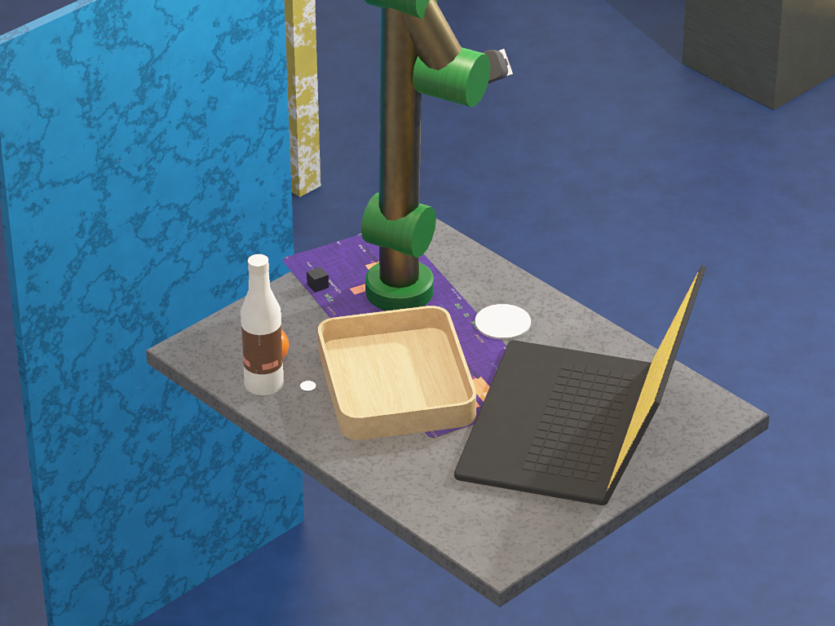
For this image, determine the depth of the cube @ [317, 279]. Measure in centimetres. A rough figure will do. Don't use digits.
Answer:
Four hundred sixty centimetres.
For this image, determine the depth of the tray @ [396, 372]. Measure in centimetres. A rough figure will do. Don't use digits.
Answer:
Four hundred forty-four centimetres.
For this image, determine the depth of the coaster @ [502, 321]. Measure in centimetres. A rough figure will do. Don't use digits.
Answer:
Four hundred fifty-four centimetres.
For this image, determine the depth of the laptop @ [567, 416]. Measure in centimetres. A rough figure will do. Don't use digits.
Answer:
Four hundred thirty-three centimetres.
For this image, determine the depth of the spot at [488, 327]. Measure in centimetres. A rough figure will do. Don't use digits.
Answer:
Four hundred fifty-three centimetres.
